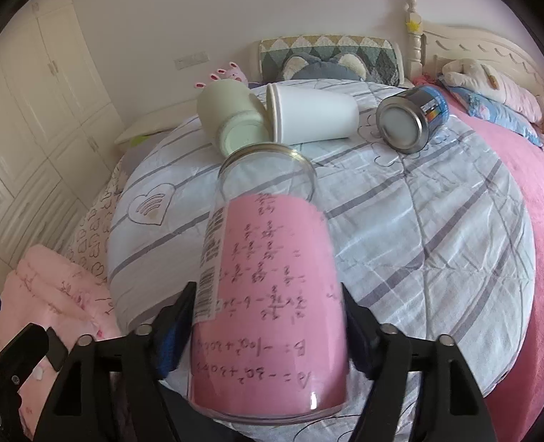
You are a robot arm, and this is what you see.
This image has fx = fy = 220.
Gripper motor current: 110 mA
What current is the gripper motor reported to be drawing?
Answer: 110 mA
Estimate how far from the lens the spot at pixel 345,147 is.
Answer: The depth is 0.22 metres.
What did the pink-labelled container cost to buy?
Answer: Can't tell from the photo
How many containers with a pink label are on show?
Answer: One
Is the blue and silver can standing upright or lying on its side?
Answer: Lying on its side
